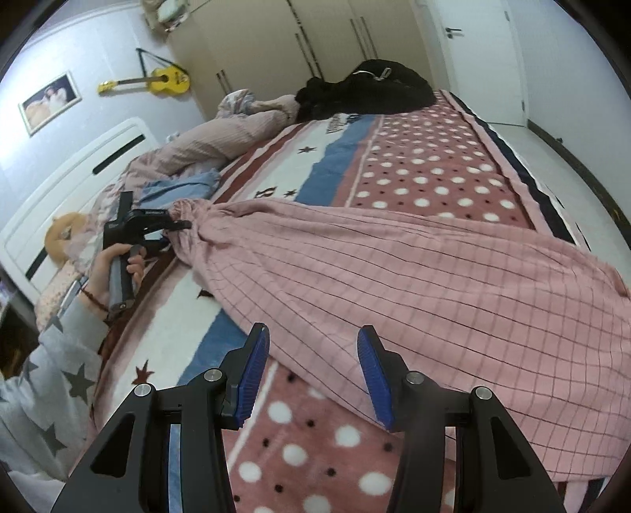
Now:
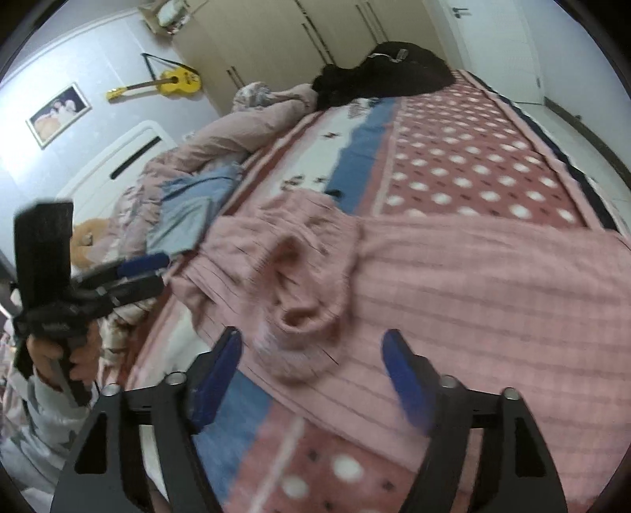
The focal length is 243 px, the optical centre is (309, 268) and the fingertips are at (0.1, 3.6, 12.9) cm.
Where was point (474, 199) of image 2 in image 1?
[430, 218]
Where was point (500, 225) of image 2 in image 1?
[448, 243]
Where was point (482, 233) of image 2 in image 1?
[425, 250]
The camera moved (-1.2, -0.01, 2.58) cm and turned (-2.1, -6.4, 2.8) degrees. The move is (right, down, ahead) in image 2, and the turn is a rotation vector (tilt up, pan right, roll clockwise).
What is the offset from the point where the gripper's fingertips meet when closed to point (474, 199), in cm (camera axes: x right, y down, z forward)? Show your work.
Match in image 1: (430, 218)
Lens distortion: too large to triangulate
Depth by eye ≈ 20.6 cm
Right of the camera ≈ 17.5 cm
Down from the camera ≈ -7.4 cm
Offset = (right, down, depth) − fingertips = (17.5, -7.4, 20.6) − (0.1, 3.6, 12.9) = (17.4, -11.0, 7.7) cm
Between the fingers? no
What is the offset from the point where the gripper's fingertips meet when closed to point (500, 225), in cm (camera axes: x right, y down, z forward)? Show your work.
Match in image 1: (448, 243)
Lens distortion: too large to triangulate
Depth by eye ≈ 15.3 cm
Right of the camera ≈ 15.9 cm
Down from the camera ≈ -3.6 cm
Offset = (right, down, depth) − fingertips = (15.9, -3.6, 15.3) − (0.1, 3.6, 12.9) = (15.8, -7.2, 2.4) cm
Between the fingers? no
